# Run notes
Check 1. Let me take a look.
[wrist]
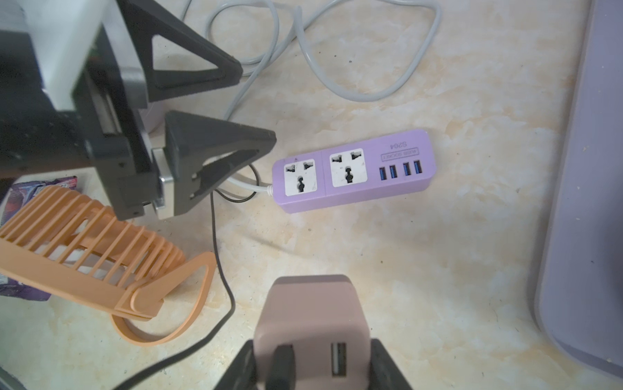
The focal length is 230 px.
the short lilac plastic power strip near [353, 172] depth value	22 centimeters.
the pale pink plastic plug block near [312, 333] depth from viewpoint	8 centimeters.
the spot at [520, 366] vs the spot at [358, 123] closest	The spot at [520, 366].
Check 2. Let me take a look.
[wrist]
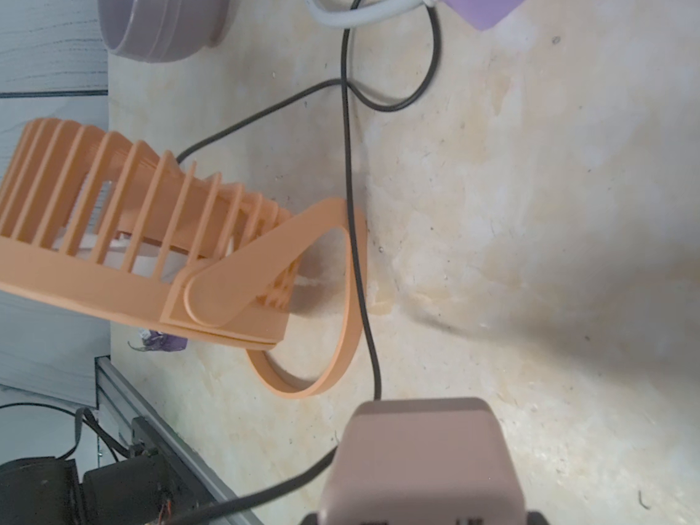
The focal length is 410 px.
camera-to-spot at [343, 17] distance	21 centimeters.
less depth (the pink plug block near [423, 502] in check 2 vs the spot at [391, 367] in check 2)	The pink plug block near [423, 502] in check 2.
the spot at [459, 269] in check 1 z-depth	21 centimeters.
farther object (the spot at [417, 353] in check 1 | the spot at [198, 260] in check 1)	The spot at [198, 260] in check 1.
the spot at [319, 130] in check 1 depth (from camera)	28 centimeters.
